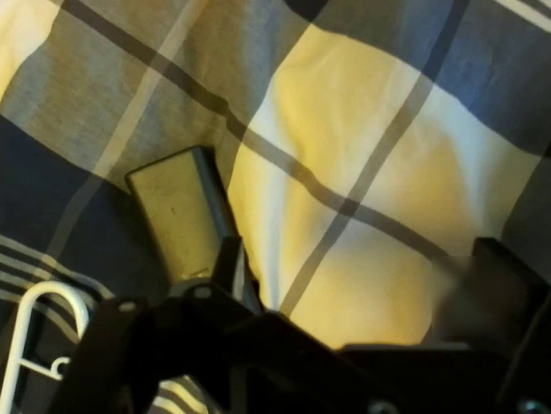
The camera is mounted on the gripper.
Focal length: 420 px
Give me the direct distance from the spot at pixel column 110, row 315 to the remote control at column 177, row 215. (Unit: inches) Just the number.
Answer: 5.8
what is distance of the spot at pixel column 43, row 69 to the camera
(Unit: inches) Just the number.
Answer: 10.2
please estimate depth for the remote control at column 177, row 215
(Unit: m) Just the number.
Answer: 0.248
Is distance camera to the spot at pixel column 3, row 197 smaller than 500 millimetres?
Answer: yep
